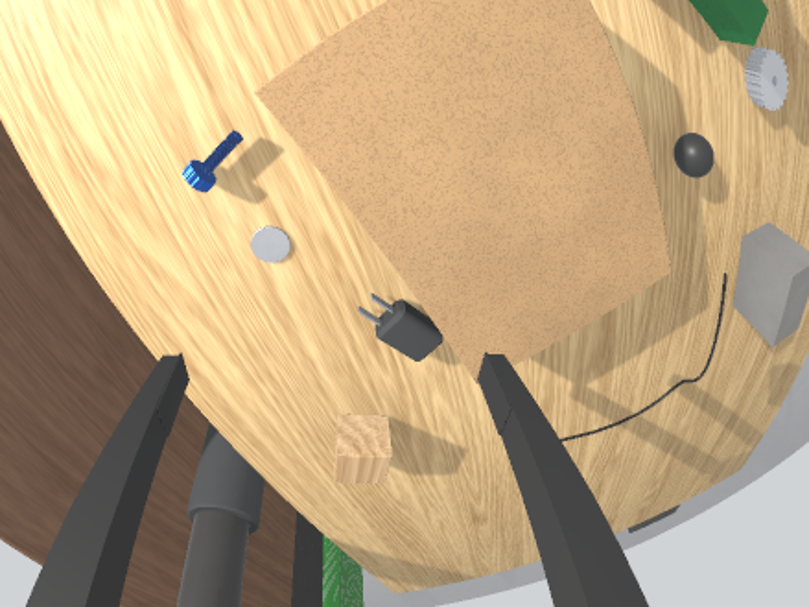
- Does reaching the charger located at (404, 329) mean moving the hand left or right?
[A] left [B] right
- [B]
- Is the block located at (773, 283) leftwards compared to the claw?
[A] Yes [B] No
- [B]
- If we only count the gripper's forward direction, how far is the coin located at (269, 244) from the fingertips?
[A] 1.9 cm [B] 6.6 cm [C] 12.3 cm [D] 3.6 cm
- [C]
